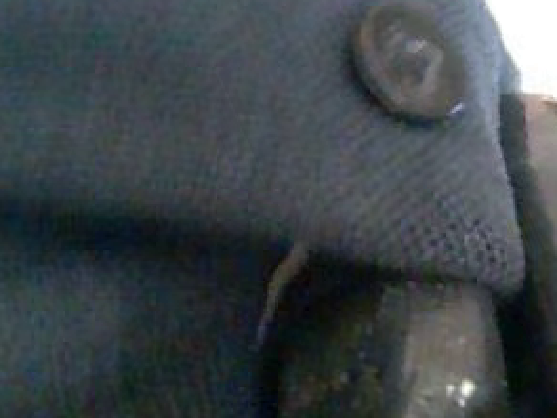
Q1. I'm about to grab the round button at (409, 60). How wide is it? Answer in millimeters.
A1. 11 millimeters

Q2. Please report the distance between the lens and the dark blue knitted garment at (111, 121). Answer in millimeters.
A2. 63 millimeters

Q3. Guess how far the round button at (409, 60) is from the lens. Answer in millimeters.
A3. 64 millimeters

